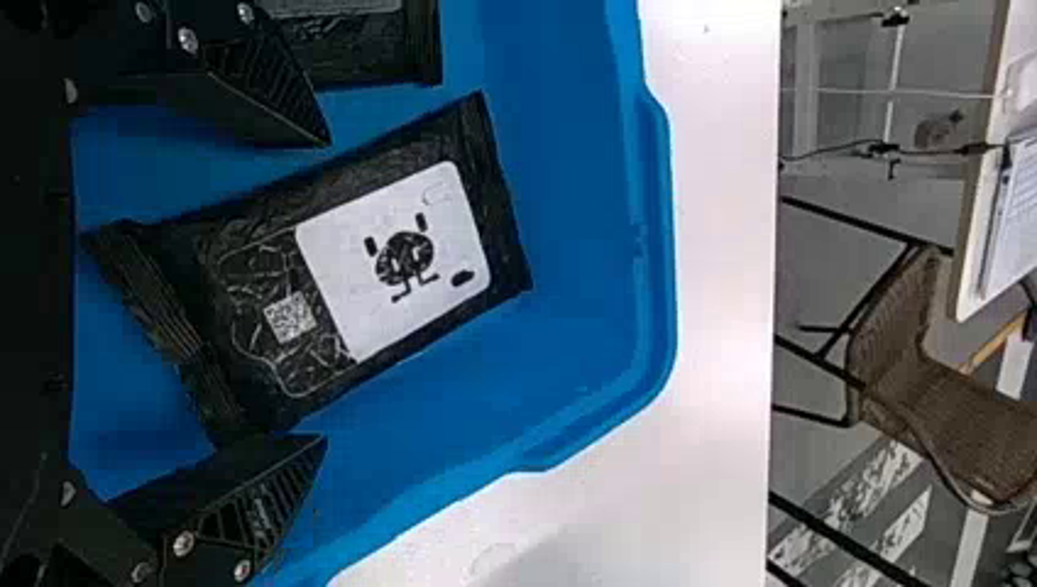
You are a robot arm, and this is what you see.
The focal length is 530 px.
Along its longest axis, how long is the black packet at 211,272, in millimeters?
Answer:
139 millimeters.
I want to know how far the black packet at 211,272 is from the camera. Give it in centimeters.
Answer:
16.2 centimeters.
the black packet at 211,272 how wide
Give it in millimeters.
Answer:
77 millimeters.
